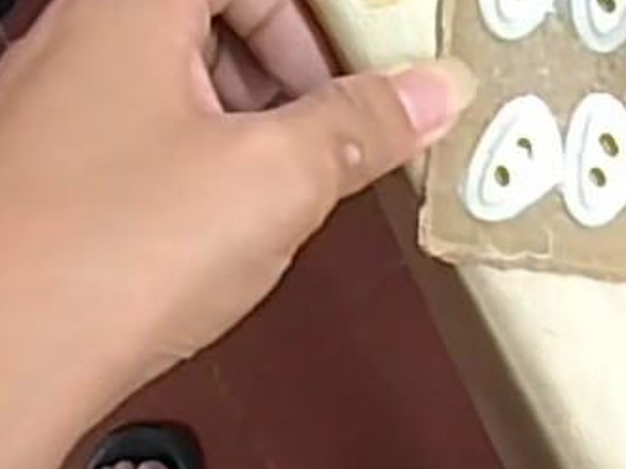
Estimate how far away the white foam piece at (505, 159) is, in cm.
26.4
